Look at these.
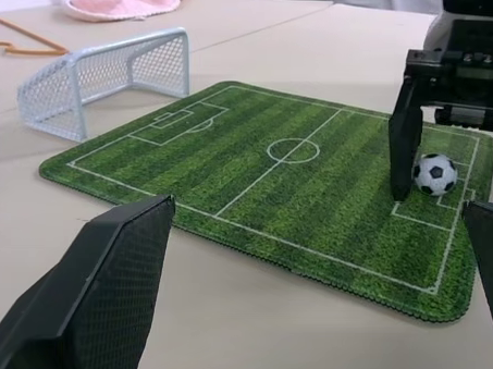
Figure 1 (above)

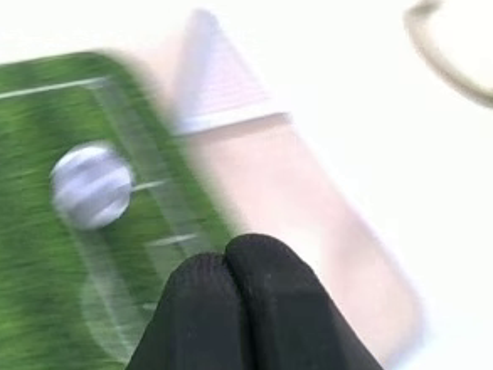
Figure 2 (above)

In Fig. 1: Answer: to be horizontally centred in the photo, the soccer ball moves left.
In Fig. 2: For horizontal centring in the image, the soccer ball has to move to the right.
